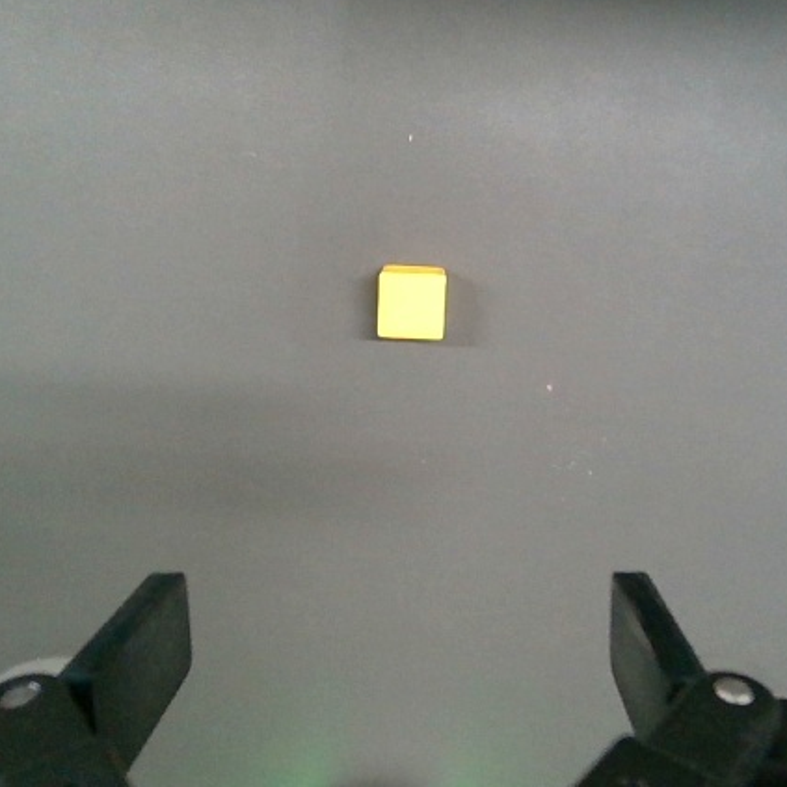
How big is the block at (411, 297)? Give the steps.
Physical size ≈ 5.7 cm
Edge pixels: (409, 339), (413, 264)
Apparent size = √((413 - 409)² + (339 - 264)²) = 75 px
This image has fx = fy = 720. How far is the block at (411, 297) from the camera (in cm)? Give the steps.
Depth = focal length × physical size / apparent size = 720 × 5.7 / 75 = 54.7 cm
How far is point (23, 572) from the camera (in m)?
0.645
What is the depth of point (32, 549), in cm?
64.1
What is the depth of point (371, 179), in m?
0.576
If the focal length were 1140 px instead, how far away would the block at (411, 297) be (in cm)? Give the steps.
Depth = focal length × physical size / apparent size = 1140 × 5.7 / 75 = 86.6 cm
